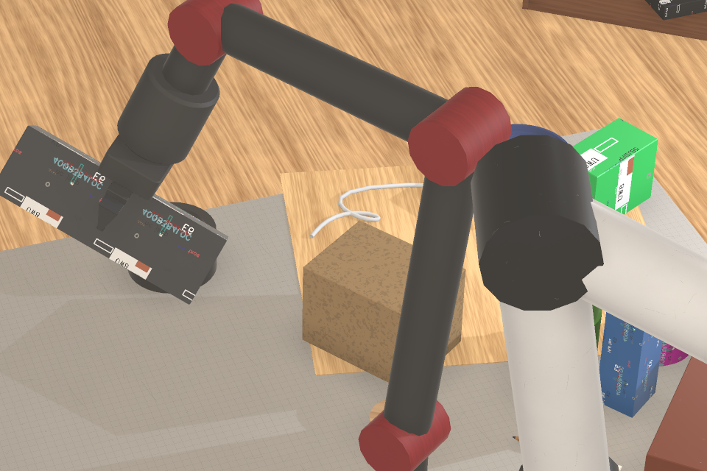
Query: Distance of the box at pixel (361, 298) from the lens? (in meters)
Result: 2.22
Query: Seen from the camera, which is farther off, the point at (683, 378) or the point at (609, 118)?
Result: point at (609, 118)
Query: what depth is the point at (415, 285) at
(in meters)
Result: 1.90
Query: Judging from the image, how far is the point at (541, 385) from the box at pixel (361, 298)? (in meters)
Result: 0.53
